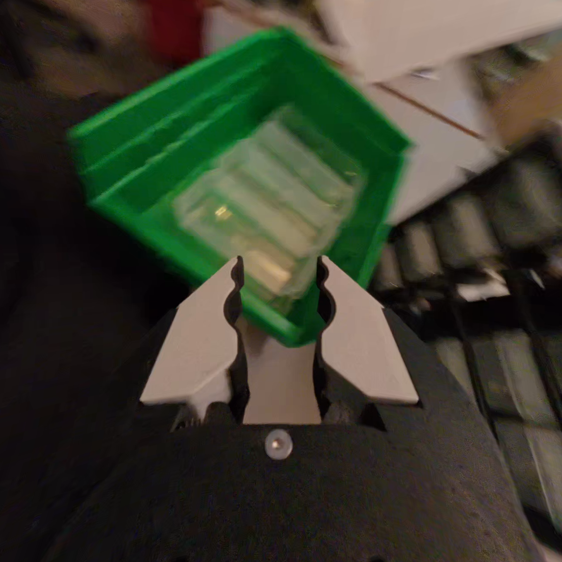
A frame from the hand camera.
Between the black cabinet at x=486, y=258 and the surface at x=249, y=23, the one more in the foreground is the black cabinet at x=486, y=258.
Taking the green bin at x=127, y=158 as the reference, the surface at x=490, y=76 is farther away by 105 in.
The estimated depth of the surface at x=276, y=318 from the camera is 8 in.
The segment joining the green bin at x=127, y=158 and the black cabinet at x=486, y=258 has a length of 12 in.
